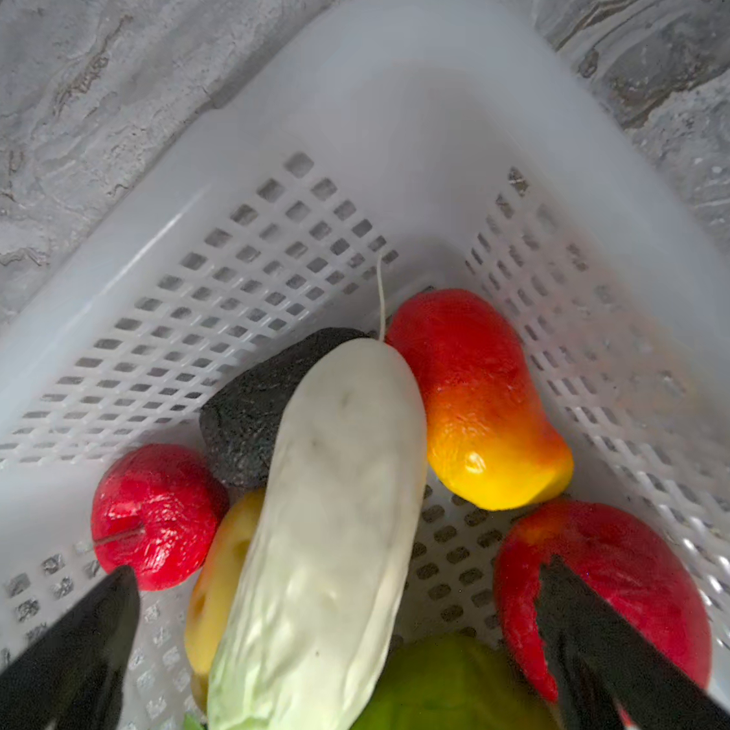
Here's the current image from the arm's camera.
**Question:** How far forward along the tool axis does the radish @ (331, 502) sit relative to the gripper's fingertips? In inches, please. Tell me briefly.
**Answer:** 1.1 inches from the fingertips.

